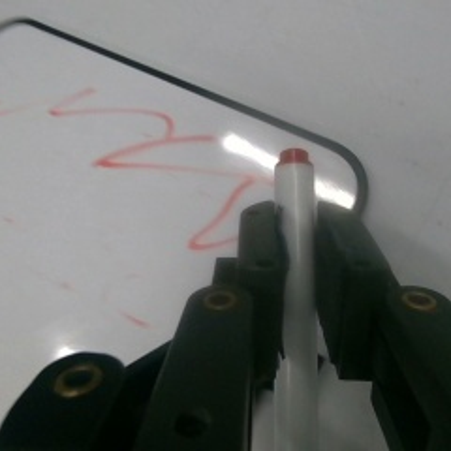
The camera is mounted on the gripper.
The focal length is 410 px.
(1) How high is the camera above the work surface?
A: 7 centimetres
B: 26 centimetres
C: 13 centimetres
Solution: C
